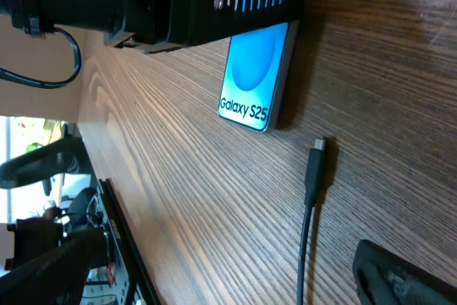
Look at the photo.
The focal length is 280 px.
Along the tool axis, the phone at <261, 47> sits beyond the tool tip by 12 centimeters.
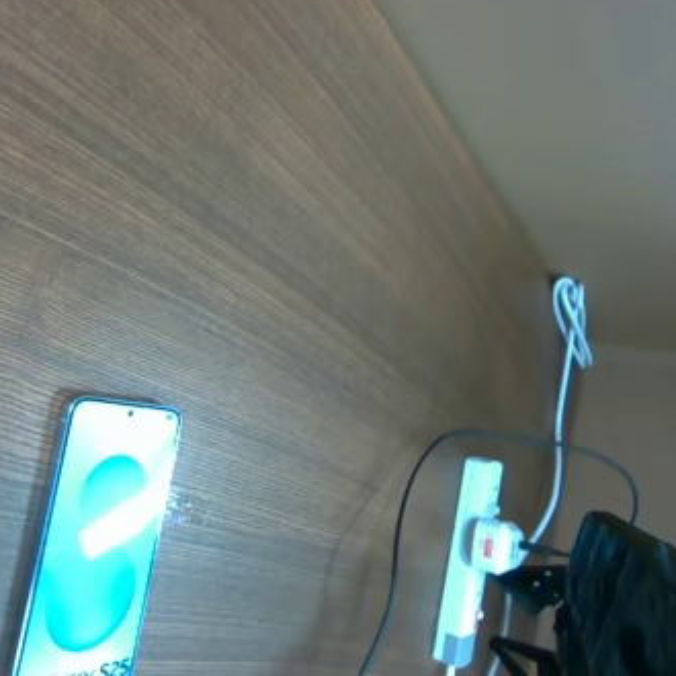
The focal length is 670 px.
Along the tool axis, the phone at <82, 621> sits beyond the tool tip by 15 centimeters.
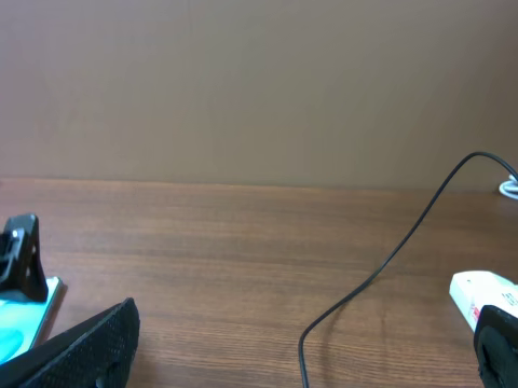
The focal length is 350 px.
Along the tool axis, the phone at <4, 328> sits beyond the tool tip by 17 centimeters.
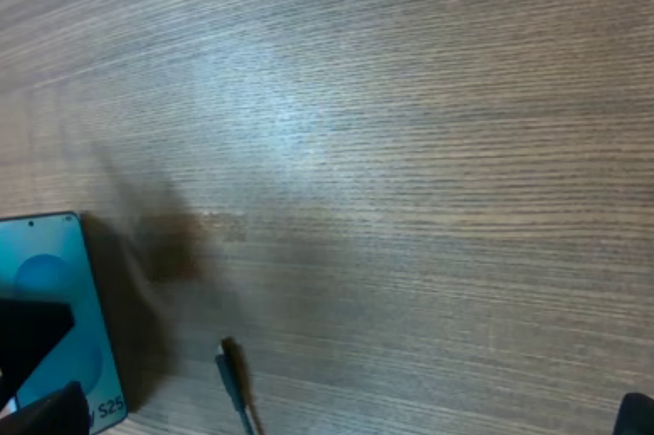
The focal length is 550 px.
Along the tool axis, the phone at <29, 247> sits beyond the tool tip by 22 centimeters.
